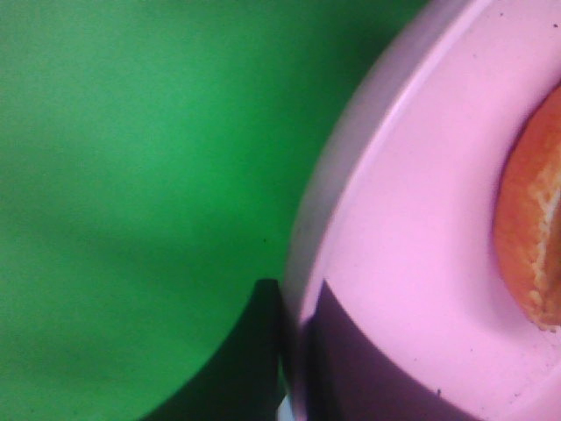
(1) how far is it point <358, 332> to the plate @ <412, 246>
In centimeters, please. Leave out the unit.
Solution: 5.1
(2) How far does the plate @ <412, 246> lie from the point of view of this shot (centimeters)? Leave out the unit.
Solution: 13.4
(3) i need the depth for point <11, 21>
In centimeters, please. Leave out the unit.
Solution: 16.0
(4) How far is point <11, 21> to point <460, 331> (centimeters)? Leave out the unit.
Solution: 19.5
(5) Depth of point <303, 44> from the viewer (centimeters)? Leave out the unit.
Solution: 21.2
